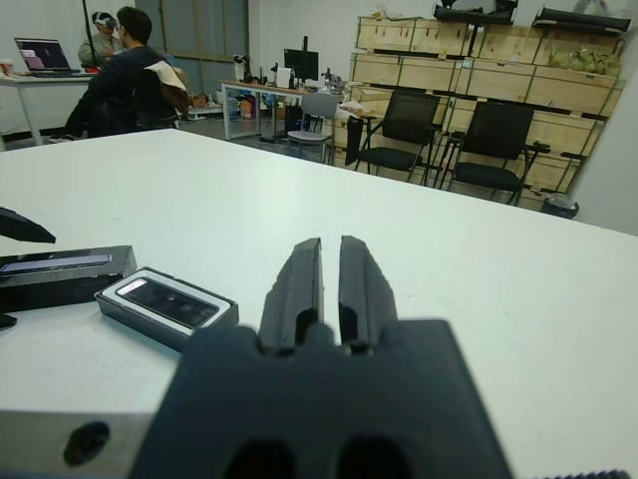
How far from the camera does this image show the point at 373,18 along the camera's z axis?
8.573 feet

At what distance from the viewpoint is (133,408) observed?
0.603 feet

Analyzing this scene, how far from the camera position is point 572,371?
0.810 feet

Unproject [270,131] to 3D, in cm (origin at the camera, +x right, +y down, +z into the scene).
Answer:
(-78.1, -166.5, 394.3)

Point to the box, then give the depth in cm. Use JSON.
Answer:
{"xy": [169, 316], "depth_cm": 22.5}

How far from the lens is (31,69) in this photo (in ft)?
6.26

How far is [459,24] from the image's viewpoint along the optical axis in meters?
2.33

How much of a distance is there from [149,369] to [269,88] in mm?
3545

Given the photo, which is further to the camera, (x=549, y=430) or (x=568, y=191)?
(x=568, y=191)

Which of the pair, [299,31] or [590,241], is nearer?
[590,241]

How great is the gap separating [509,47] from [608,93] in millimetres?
771

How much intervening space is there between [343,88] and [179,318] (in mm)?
3730

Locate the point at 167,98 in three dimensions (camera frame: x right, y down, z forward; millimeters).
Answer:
(-1114, -1090, 2034)

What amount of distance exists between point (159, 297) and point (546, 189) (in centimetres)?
290.5

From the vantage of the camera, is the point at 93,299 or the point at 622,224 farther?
the point at 622,224

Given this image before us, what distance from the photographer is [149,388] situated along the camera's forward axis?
19.6cm

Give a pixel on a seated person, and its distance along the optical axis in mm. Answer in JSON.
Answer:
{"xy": [125, 85], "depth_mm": 1897}

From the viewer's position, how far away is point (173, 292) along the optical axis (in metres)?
0.25

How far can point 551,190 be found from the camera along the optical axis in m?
2.36
